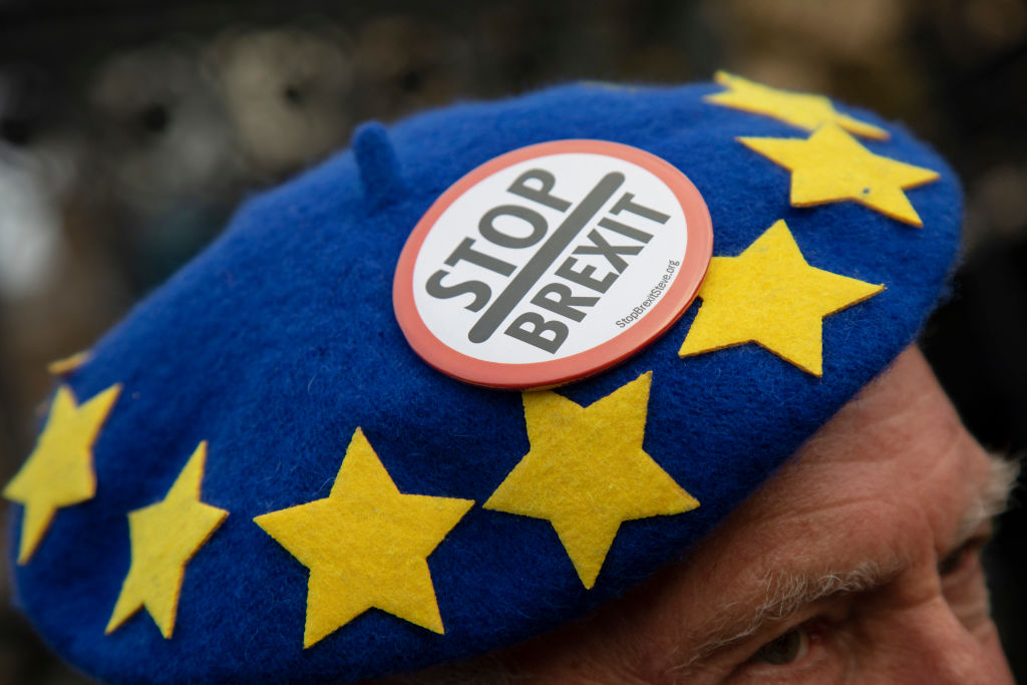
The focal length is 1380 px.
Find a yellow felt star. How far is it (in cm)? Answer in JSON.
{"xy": [365, 546], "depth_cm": 36.4}
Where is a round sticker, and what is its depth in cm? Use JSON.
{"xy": [553, 263], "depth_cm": 37.6}
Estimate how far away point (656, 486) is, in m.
0.35
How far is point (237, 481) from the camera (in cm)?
38.3
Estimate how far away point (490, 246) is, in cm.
38.4
